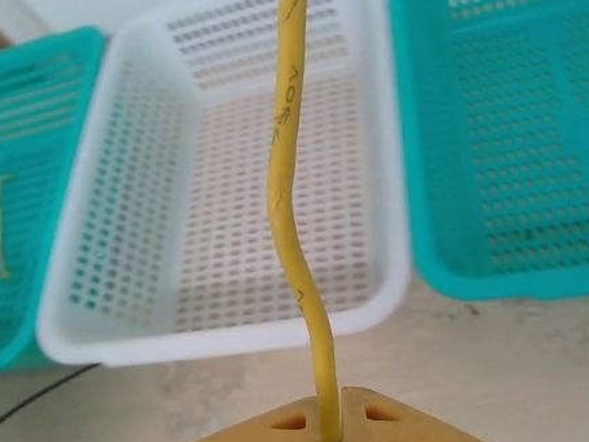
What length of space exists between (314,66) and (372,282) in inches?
9.60

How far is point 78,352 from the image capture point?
358mm

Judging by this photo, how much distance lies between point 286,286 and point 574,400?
0.229 m

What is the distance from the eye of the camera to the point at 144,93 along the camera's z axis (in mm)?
529

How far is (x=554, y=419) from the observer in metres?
0.331

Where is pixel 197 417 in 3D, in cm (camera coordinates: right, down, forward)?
(-7.6, 15.5, 42.2)

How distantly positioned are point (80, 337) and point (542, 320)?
1.078 ft

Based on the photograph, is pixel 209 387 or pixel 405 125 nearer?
pixel 405 125

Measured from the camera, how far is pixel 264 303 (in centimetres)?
44.2

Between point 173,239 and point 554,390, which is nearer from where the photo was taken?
point 554,390

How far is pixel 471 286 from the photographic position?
28.6cm

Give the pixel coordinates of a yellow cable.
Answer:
[283, 177]

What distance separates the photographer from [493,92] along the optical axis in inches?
18.31

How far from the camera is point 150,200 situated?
49.8 cm

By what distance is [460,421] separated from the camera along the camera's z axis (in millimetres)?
352

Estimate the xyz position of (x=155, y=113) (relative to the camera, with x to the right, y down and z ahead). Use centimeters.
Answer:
(-13.6, -10.5, 53.5)

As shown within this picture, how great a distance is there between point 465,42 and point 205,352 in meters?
0.380
